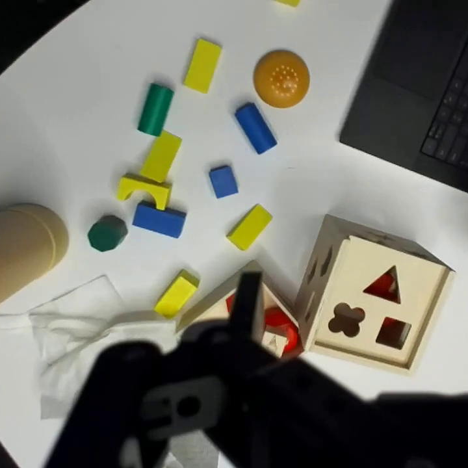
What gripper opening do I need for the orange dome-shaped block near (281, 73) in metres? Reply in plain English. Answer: roughly 0.070 metres
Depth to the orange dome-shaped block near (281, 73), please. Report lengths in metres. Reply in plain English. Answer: The camera is 0.601 metres from the orange dome-shaped block near (281, 73).
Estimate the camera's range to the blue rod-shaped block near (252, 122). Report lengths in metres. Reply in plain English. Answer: About 0.600 metres from the camera.
